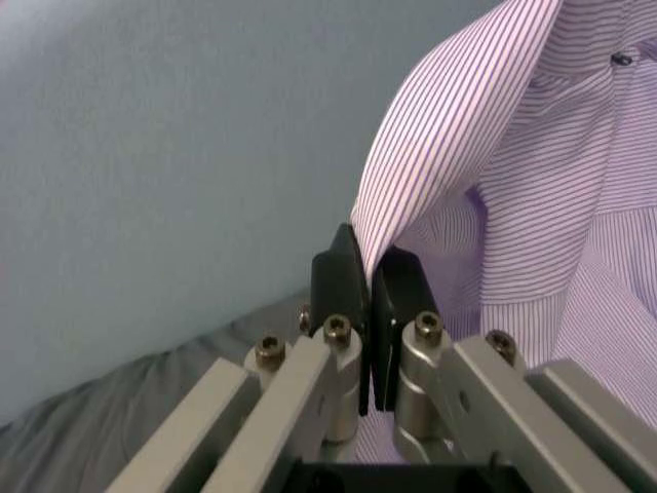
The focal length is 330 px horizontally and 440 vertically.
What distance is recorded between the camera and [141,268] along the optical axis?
1.582 ft

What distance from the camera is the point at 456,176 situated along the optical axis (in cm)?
11.3

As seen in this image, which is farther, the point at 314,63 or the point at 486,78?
the point at 314,63

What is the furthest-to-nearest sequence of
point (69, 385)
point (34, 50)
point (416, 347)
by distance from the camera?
point (69, 385) → point (34, 50) → point (416, 347)

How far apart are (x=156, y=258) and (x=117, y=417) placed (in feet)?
0.586

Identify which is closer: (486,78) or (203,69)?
(486,78)

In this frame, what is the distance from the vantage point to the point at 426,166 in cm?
11.1

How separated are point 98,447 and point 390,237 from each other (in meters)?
0.512

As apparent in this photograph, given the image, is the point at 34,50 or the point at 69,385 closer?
the point at 34,50

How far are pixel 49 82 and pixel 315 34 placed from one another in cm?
28.9

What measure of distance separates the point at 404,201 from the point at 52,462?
0.582 meters

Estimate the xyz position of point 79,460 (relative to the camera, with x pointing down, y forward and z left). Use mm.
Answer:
(213, 444, 330)

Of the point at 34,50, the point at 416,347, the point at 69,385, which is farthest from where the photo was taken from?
the point at 69,385

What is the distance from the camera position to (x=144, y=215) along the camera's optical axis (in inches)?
17.45

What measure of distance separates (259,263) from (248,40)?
9.35 inches

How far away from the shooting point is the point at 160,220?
0.450 meters

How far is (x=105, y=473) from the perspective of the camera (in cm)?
41.3

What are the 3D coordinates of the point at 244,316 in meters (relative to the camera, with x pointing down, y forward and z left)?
(0.082, 0.535, 0.129)

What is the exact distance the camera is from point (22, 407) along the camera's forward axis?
577mm

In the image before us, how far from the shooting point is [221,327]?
0.539 meters

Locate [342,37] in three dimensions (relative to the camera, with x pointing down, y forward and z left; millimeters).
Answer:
(-178, 374, -19)

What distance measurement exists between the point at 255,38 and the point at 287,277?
0.264 metres

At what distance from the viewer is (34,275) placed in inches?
18.20
